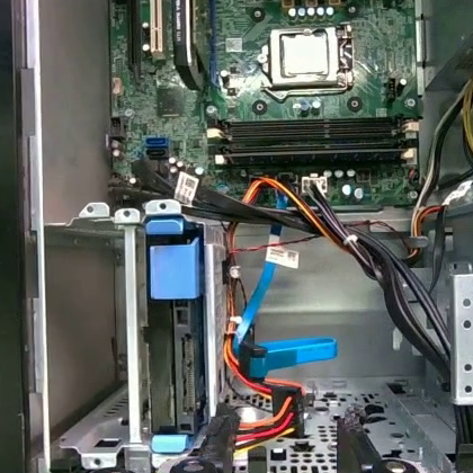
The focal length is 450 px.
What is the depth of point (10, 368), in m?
0.202
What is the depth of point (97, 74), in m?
0.336
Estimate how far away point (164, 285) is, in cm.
21.6
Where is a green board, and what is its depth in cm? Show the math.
Pixel: (154, 103)
Endpoints: (113, 93), (416, 85)
Size in the image = sqrt((416 - 113)^2 + (93 - 85)^2) = 303 px
Physical size ≈ 24.0 cm
Depth = focal length * physical size / size in the image = 450 * 24.0 / 303 = 35.6 cm
